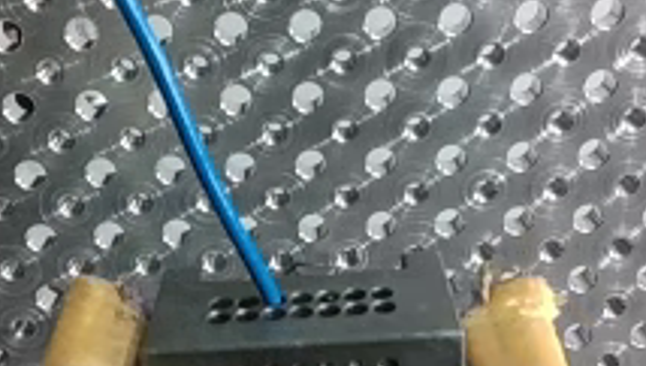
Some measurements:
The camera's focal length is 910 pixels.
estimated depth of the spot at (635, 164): 28.0 centimeters
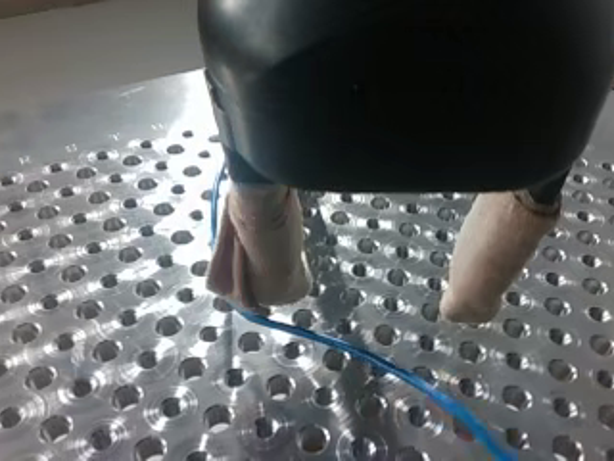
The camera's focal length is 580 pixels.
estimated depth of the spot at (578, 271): 21.6 centimeters
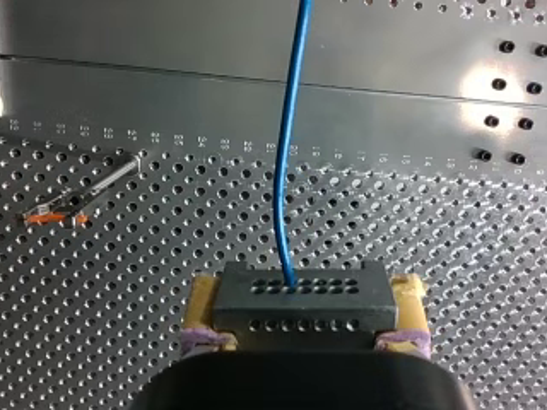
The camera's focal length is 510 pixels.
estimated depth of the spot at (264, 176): 46.4 centimeters
